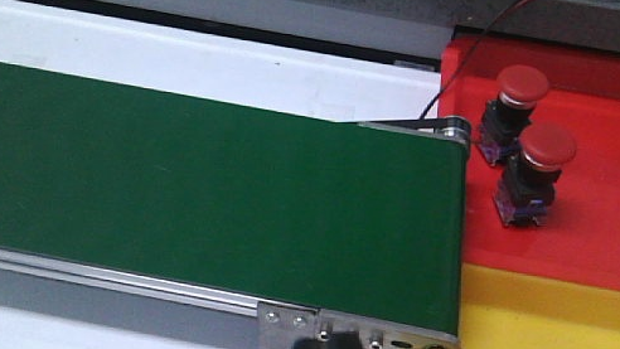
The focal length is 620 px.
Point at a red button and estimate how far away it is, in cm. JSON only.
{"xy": [522, 82], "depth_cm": 45.8}
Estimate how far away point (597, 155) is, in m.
0.53
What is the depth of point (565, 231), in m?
0.47
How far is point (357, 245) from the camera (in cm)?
36.7
